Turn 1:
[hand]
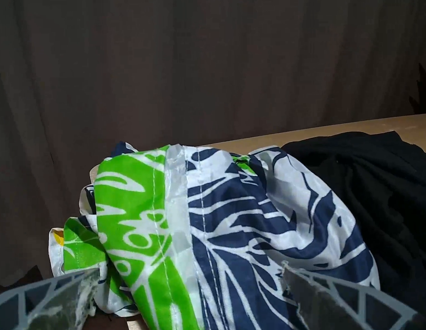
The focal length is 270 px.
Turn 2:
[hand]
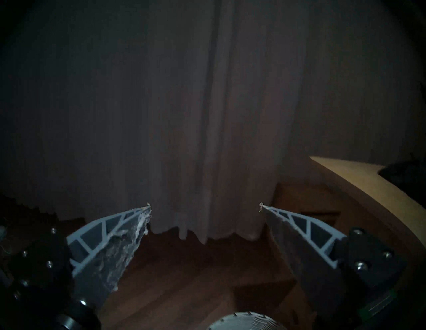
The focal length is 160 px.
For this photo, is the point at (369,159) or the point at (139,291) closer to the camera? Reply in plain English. In the comparison between the point at (369,159) and the point at (139,291), the closer to the camera is the point at (139,291).
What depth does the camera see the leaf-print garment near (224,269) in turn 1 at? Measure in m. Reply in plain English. Looking through the camera, the leaf-print garment near (224,269) in turn 1 is about 0.107 m away.
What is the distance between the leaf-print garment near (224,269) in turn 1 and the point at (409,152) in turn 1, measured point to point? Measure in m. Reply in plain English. The distance of the leaf-print garment near (224,269) in turn 1 from the point at (409,152) in turn 1 is about 0.199 m.
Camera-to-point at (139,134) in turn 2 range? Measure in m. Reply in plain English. The distance from the camera to the point at (139,134) in turn 2 is 0.825 m.
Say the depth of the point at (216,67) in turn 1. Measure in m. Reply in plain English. The camera sees the point at (216,67) in turn 1 at a depth of 0.909 m.
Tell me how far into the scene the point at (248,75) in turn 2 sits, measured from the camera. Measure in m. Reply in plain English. Measured from the camera, the point at (248,75) in turn 2 is 0.733 m away.
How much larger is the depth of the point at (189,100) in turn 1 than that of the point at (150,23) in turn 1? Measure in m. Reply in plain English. From the viewpoint, the point at (189,100) in turn 1 is farther than the point at (150,23) in turn 1 by approximately 0.184 m.
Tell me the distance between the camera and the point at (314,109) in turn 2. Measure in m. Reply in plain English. The camera sees the point at (314,109) in turn 2 at a depth of 0.848 m.
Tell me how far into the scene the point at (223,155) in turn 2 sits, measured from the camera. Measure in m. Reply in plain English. The point at (223,155) in turn 2 has a depth from the camera of 0.858 m.
